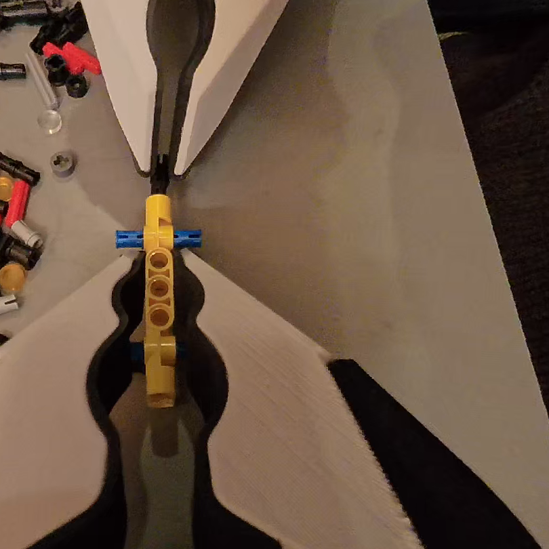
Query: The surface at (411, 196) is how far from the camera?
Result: 0.196 meters
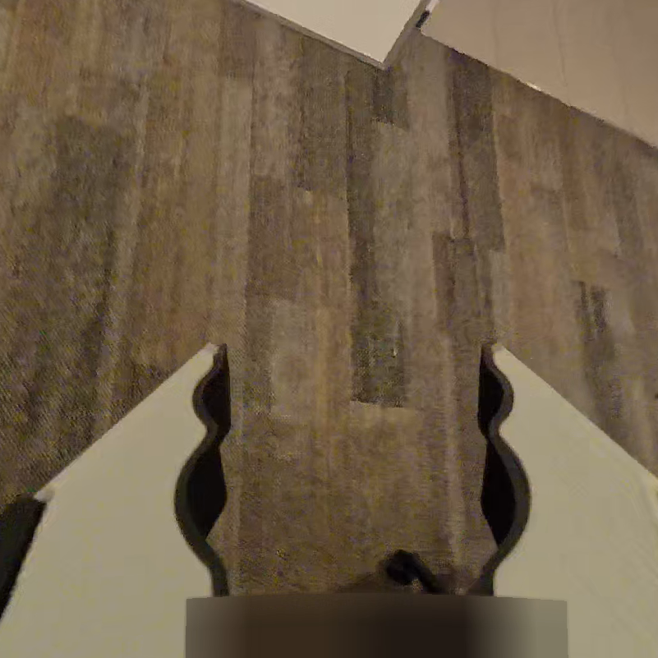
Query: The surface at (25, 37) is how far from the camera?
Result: 1.445 meters
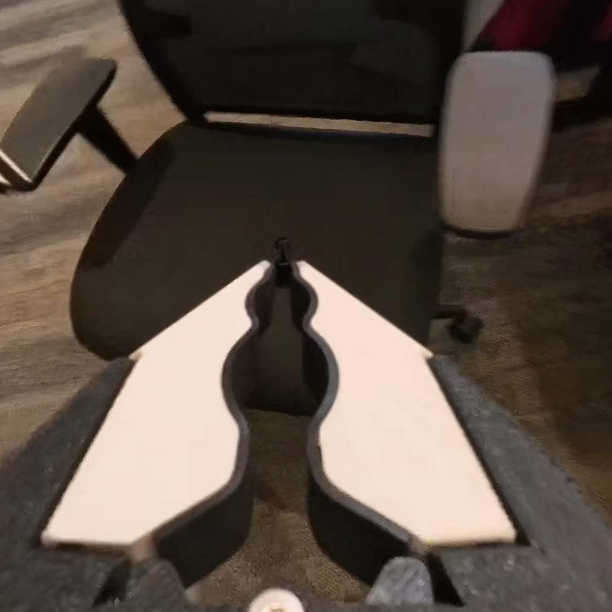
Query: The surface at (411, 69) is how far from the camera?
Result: 0.657 meters
